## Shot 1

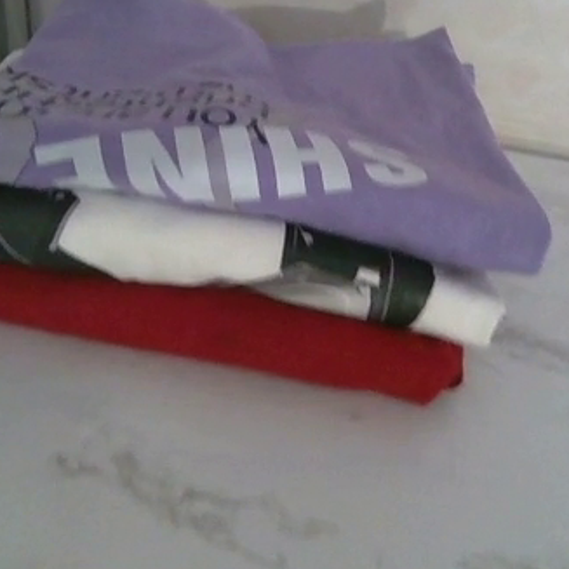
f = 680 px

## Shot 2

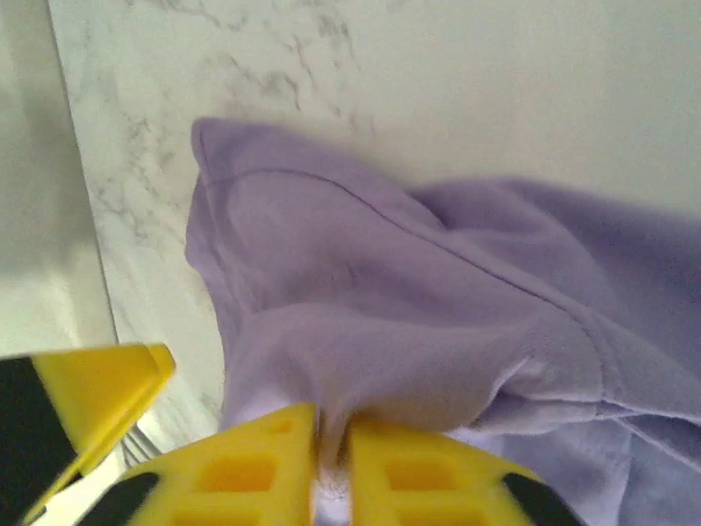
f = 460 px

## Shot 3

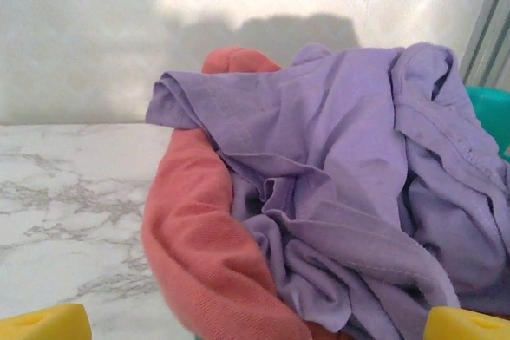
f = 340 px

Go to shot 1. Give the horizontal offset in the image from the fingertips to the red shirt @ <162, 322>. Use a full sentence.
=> Lining my fingers up with the red shirt @ <162, 322> takes a sideways move of 2.3 inches to the left.
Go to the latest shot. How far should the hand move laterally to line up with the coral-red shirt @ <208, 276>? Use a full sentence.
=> The lateral offset of the coral-red shirt @ <208, 276> from the gripper fingertips is 0.7 inches to the left.
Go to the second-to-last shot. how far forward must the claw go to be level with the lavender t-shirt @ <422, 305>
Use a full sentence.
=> Along the gripper's pointing direction, the lavender t-shirt @ <422, 305> lies ahead of the fingertips by 1.9 inches.
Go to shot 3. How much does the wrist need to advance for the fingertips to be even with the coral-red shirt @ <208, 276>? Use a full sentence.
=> Moving straight along its axis, the tool tip reaches the level of the coral-red shirt @ <208, 276> after 0.9 inches.
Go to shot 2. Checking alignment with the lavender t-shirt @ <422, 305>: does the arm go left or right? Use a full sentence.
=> Horizontally, the lavender t-shirt @ <422, 305> is offset from the gripper to the right.
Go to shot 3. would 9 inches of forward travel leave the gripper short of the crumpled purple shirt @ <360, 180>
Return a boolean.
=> False
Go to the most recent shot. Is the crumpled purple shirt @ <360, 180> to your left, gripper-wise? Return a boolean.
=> False
